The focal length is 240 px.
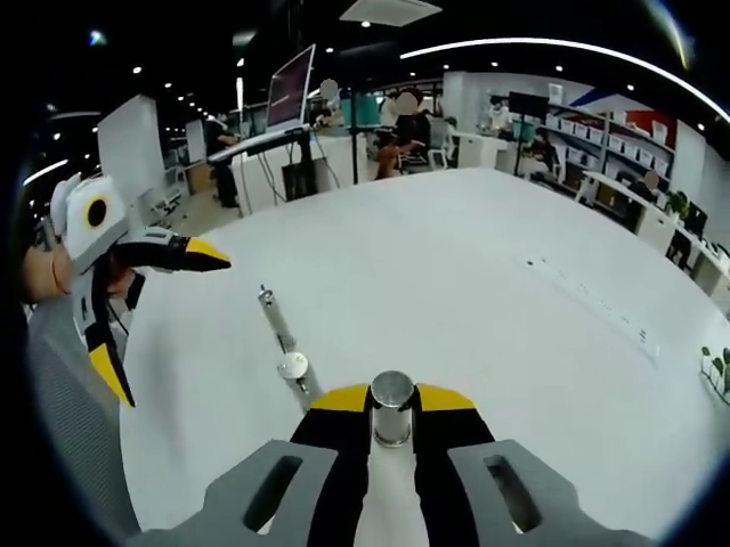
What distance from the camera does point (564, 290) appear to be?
0.264 m

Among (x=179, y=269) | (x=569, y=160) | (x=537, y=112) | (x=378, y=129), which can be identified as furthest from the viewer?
(x=569, y=160)

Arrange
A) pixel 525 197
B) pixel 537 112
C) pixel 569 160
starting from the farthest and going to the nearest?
pixel 569 160 > pixel 537 112 > pixel 525 197

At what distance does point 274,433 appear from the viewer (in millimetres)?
143

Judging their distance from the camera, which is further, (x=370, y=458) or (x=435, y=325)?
(x=435, y=325)

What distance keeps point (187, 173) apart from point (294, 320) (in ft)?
16.186

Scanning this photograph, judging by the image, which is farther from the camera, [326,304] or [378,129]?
[378,129]

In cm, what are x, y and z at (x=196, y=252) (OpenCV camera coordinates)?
(-16.8, -2.4, 17.3)

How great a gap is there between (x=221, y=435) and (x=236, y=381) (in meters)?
0.056

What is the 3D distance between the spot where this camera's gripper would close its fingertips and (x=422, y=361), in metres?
0.081

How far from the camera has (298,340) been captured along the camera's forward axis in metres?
0.219

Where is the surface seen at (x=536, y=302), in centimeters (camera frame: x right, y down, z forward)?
(19.0, 2.9, 24.9)

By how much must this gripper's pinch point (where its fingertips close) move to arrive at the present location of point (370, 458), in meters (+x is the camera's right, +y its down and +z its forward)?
(-0.011, 0.063, 0.007)

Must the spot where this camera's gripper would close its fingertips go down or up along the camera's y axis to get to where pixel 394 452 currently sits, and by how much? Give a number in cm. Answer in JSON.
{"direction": "down", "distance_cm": 6.0}

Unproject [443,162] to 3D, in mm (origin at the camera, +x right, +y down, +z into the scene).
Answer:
(678, -1259, 2349)

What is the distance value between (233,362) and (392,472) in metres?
0.173

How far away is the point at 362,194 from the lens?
55.5 centimetres

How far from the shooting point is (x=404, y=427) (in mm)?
118

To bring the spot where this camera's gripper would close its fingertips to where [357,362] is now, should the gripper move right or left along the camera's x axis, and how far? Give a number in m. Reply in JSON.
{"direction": "left", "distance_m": 0.024}

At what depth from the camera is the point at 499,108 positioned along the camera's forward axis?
10.387 feet

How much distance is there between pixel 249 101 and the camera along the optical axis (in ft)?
10.975

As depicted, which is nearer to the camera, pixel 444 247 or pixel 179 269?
pixel 179 269

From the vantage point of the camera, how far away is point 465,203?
0.504 m

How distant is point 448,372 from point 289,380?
0.130 metres

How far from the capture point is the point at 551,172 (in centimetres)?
317.0

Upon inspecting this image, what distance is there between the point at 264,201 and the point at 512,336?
2.111 m

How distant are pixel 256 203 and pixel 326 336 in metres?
2.020
